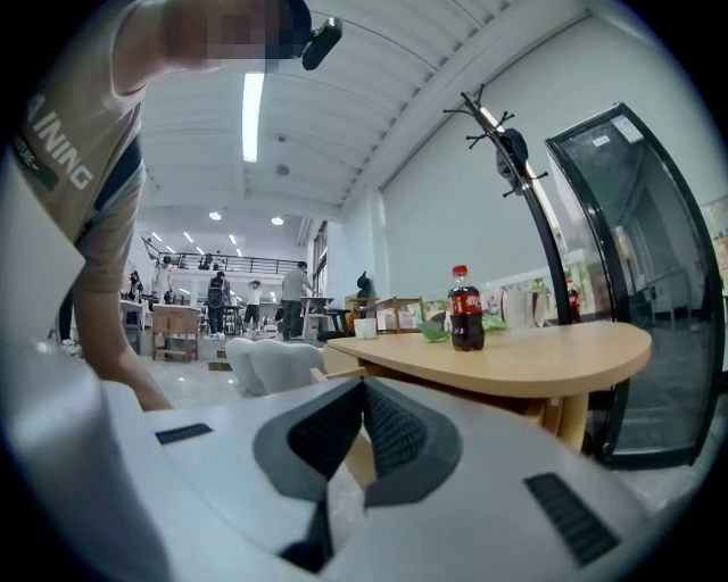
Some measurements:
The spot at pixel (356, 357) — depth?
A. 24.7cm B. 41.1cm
B
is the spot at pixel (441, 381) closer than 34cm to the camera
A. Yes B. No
A
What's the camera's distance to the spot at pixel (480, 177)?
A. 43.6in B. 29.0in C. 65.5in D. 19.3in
A
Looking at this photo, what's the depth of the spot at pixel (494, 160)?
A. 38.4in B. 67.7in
A
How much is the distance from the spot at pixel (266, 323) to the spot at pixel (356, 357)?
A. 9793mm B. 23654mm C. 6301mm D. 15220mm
C
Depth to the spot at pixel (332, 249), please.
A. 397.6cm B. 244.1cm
A
